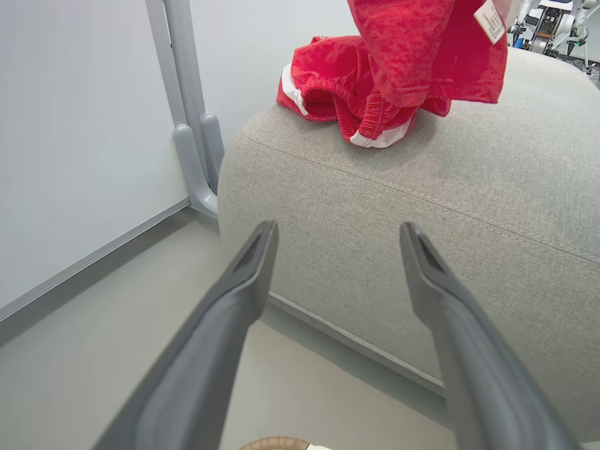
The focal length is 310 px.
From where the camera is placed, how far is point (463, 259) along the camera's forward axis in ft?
0.897

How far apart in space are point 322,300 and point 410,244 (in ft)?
1.055

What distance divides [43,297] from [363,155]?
2.150 feet

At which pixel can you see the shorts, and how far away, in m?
(330, 99), 0.355 m

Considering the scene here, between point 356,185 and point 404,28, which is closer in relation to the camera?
point 404,28

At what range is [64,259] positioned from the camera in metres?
0.549

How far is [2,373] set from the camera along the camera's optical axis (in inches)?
19.02

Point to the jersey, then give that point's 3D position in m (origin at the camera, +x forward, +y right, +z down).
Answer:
(422,50), at (0.247, 0.103, -0.147)

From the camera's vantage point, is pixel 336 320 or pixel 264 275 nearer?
pixel 264 275

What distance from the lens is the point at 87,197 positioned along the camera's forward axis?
54.6 cm

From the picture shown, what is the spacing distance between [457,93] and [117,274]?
2.245 ft

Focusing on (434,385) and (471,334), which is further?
(434,385)

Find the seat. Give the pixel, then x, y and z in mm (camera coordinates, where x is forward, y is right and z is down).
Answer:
(492, 206), at (271, 185, -18)

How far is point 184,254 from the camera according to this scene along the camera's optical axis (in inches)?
27.58

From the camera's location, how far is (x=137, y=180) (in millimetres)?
609

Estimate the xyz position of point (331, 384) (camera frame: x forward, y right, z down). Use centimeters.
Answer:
(47.7, 5.2, 25.9)

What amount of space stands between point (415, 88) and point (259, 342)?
46.2 cm

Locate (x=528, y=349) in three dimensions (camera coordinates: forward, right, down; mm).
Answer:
(261, 221, 120)

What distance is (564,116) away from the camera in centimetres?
38.4

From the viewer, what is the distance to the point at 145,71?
21.55 inches
